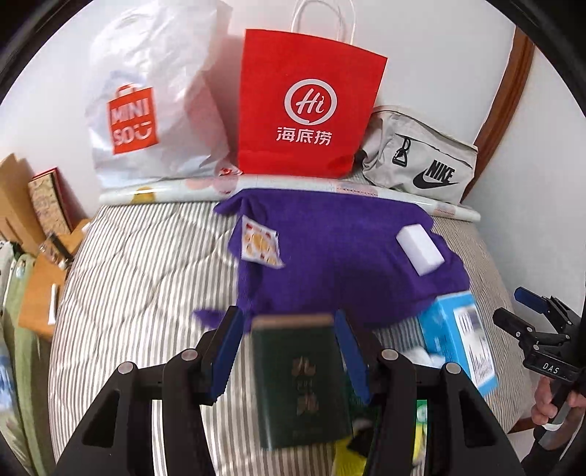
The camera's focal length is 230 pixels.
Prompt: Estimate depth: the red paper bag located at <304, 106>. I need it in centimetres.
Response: Somewhere near 30.5 cm.

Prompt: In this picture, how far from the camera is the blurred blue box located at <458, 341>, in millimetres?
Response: 206 mm from the camera.

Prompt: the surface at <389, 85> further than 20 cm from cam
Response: yep

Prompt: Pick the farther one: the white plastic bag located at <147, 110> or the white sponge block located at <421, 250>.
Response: The white sponge block, by depth.

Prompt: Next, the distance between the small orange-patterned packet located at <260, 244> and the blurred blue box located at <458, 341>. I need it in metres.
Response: 0.284 m

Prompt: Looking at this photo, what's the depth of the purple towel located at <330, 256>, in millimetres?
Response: Somewhere near 318 mm.

